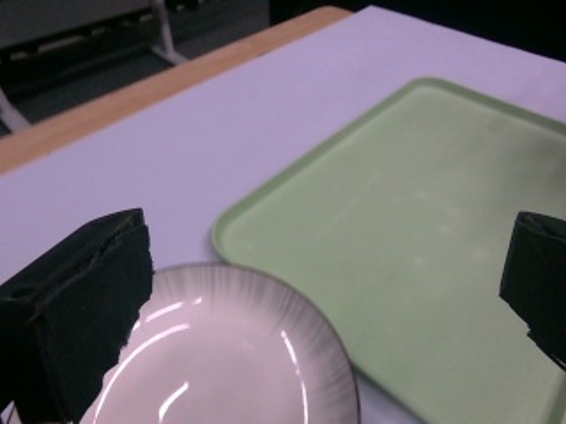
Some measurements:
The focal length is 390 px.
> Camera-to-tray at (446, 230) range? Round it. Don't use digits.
thirty-three centimetres
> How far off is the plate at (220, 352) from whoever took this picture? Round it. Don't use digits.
twenty-five centimetres
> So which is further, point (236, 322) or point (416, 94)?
point (416, 94)
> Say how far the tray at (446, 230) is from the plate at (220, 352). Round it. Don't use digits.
twenty-one centimetres
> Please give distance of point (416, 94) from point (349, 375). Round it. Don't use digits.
thirty-eight centimetres
